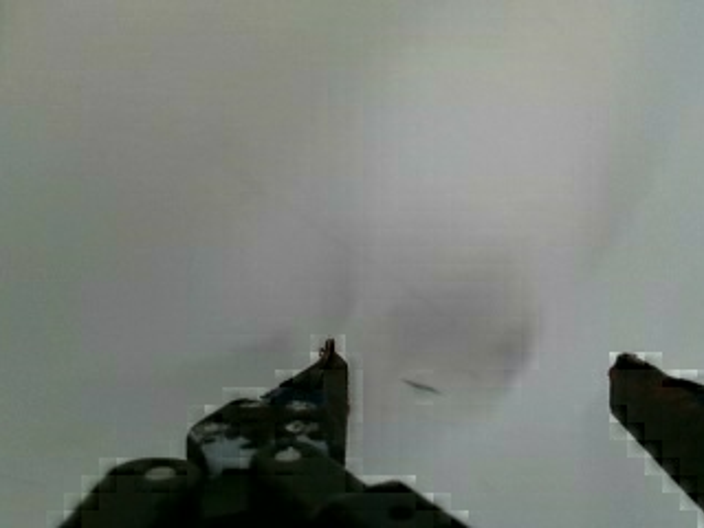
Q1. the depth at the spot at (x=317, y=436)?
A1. Estimated at 11.6cm.

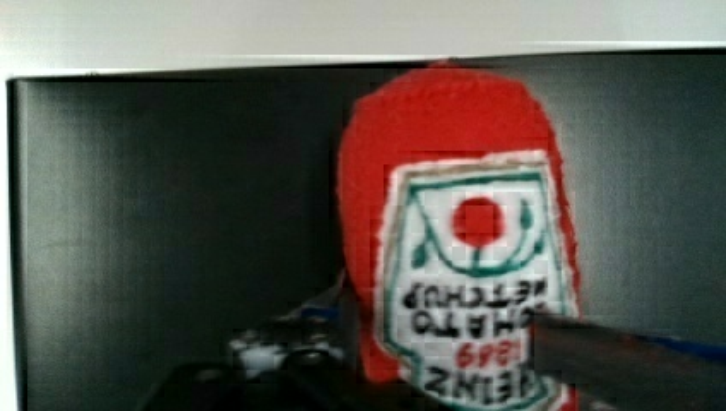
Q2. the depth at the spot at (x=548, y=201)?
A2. Estimated at 14.1cm.

